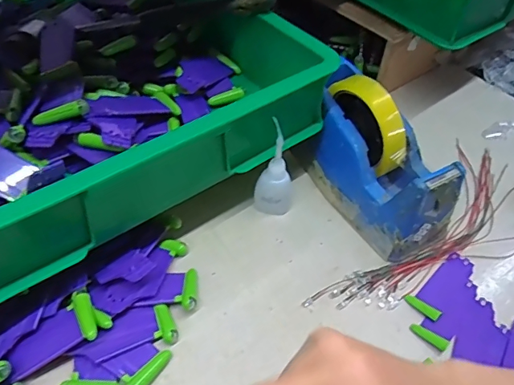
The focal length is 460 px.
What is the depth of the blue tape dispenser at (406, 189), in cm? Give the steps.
Edges: (323, 98), (450, 216)
Physical size ≈ 16.8 cm
Size in pixels = √((450 − 323)² + (216 − 98)²) = 173 px
Distance from the camera = focal length × physical size / size in pixels = 460 × 16.8 / 173 = 44.7 cm
